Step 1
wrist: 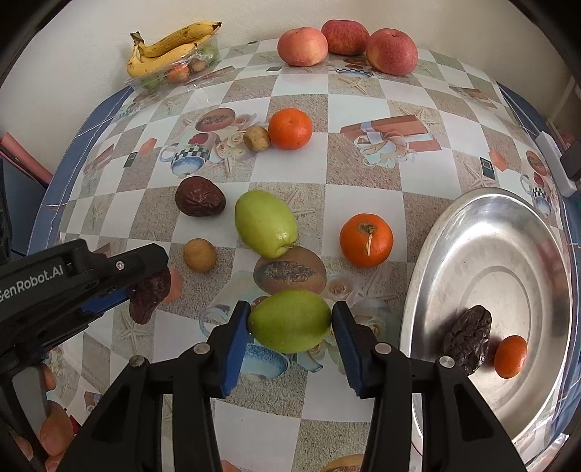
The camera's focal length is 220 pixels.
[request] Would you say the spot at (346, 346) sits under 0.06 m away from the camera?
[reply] No
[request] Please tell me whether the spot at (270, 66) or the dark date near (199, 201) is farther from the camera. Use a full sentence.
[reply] Ranking the spot at (270, 66) and the dark date near (199, 201) by depth, the farther comes out as the spot at (270, 66).
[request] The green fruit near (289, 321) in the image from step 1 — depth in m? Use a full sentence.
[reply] Along the camera's viewing axis, the green fruit near (289, 321) in the image from step 1 is 0.093 m out.
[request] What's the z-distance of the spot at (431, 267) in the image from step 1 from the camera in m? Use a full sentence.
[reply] Along the camera's viewing axis, the spot at (431, 267) in the image from step 1 is 0.124 m out.
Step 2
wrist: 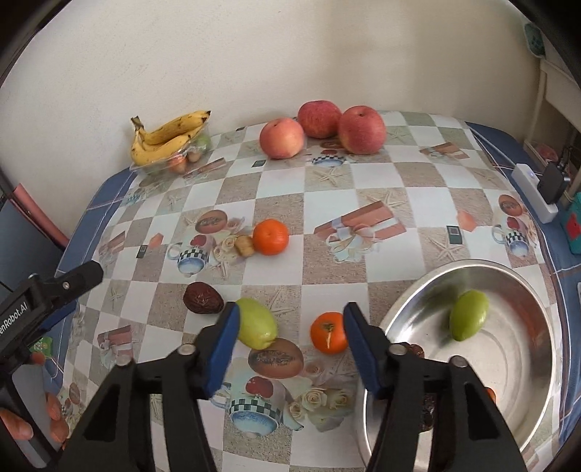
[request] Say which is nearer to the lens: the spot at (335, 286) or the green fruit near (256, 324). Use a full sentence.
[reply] Of the spot at (335, 286) and the green fruit near (256, 324), the shallower in depth is the green fruit near (256, 324).
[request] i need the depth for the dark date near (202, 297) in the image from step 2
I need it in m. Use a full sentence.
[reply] The z-distance from the camera to the dark date near (202, 297) in the image from step 2 is 0.208 m.
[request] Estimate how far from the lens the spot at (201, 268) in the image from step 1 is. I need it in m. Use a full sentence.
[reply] The distance from the camera to the spot at (201, 268) in the image from step 1 is 0.153 m.
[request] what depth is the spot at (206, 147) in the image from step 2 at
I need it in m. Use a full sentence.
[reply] Looking through the camera, the spot at (206, 147) in the image from step 2 is about 0.405 m away.
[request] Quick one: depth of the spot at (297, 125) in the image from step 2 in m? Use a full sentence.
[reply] From the lens, the spot at (297, 125) in the image from step 2 is about 0.306 m away.
